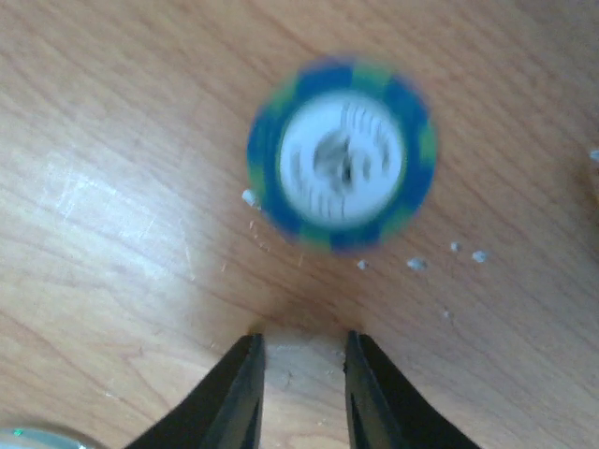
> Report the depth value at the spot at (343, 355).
~97 millimeters
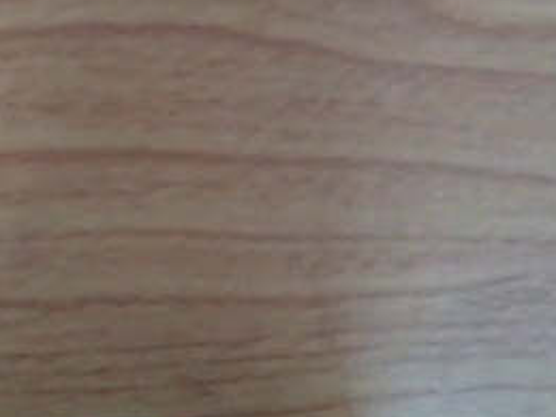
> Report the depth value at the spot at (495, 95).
~93 millimeters
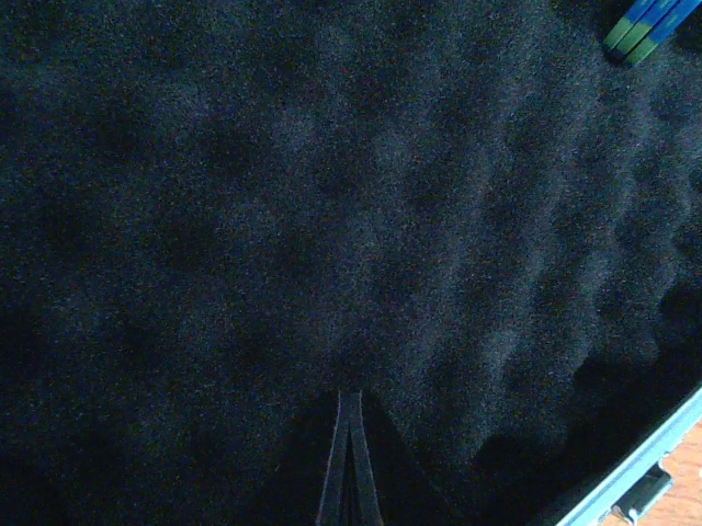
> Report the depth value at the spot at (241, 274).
~117 millimeters
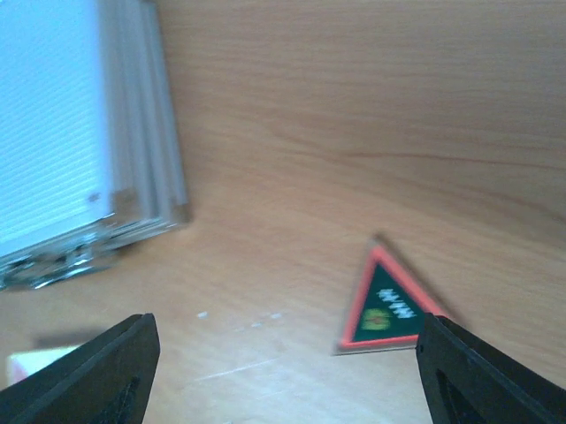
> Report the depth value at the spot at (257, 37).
~244 millimeters
